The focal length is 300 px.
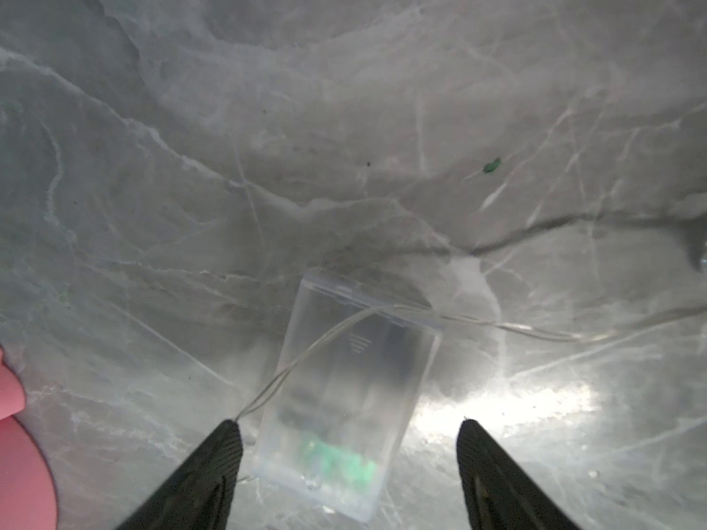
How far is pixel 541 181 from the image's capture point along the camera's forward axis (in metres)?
0.103

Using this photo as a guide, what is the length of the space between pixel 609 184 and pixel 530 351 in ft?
0.199

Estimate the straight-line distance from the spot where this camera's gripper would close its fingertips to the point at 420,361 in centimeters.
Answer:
3.7

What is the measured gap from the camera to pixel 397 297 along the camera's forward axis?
0.375ft

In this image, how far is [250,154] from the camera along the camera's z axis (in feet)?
0.381

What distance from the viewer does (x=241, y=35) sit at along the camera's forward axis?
0.111 m

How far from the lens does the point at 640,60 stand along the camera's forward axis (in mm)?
95

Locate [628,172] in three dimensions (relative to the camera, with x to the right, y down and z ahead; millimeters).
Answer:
(92, -29, 99)

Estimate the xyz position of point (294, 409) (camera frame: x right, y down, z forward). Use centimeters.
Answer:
(-2.5, 5.8, 12.6)

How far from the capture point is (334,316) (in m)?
0.119

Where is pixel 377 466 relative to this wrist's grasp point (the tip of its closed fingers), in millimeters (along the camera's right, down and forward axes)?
(10, 28, 29)

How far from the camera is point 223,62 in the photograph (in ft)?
0.372

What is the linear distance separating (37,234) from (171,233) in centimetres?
6.7

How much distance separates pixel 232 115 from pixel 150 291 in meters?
0.078

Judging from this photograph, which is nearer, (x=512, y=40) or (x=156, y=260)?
(x=512, y=40)

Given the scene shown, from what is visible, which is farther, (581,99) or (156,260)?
(156,260)

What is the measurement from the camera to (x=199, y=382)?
0.131m

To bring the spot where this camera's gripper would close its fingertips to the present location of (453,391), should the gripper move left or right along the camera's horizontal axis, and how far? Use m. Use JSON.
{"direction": "right", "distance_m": 0.039}

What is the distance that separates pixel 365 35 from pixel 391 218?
0.061 metres

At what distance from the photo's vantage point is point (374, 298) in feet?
0.379

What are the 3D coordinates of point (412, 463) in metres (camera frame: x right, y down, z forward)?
(0.024, 0.077, 0.122)

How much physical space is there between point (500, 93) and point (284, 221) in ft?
0.290

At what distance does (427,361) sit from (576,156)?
8.6 cm

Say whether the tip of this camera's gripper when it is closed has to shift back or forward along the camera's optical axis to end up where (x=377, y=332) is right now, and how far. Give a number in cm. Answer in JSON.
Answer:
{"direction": "forward", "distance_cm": 2.2}
